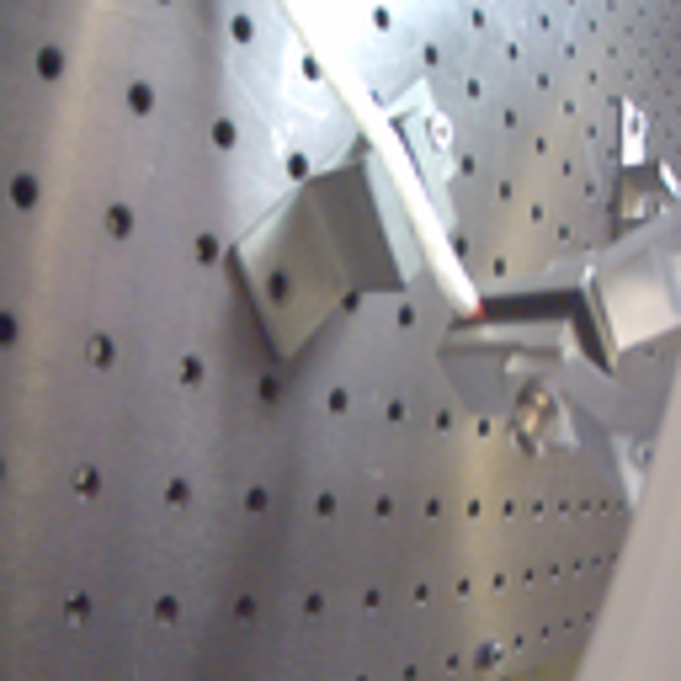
Q1. Compute the norm of the vector from the fixture at [332, 242] to the point at [348, 332]. Give it in centimeters. Digits only.
A1. 2.4

